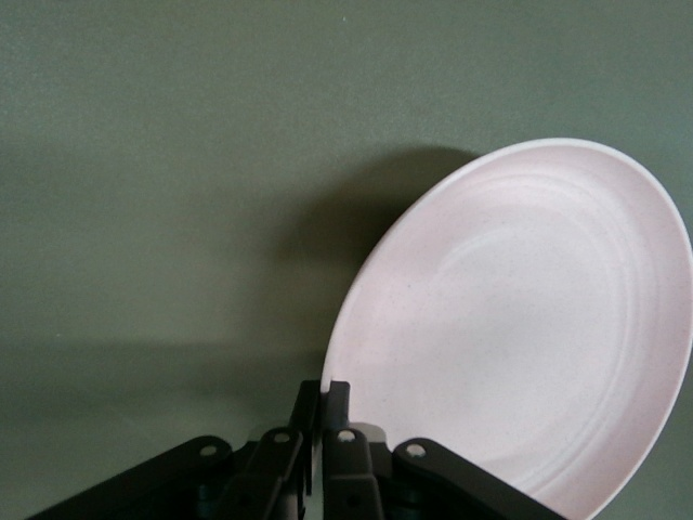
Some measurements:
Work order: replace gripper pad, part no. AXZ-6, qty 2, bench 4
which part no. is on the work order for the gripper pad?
The part number is AXZ-6.
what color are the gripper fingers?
The gripper fingers are black.
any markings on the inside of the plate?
faint curved, ring-like streaks
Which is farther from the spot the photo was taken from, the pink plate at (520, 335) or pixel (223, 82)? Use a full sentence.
Between the pink plate at (520, 335) and pixel (223, 82), the greater distance from the camera belongs to the pink plate at (520, 335).
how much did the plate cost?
Can't tell the plate's price from a photo.
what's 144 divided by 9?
144 divided by 9 is 16.
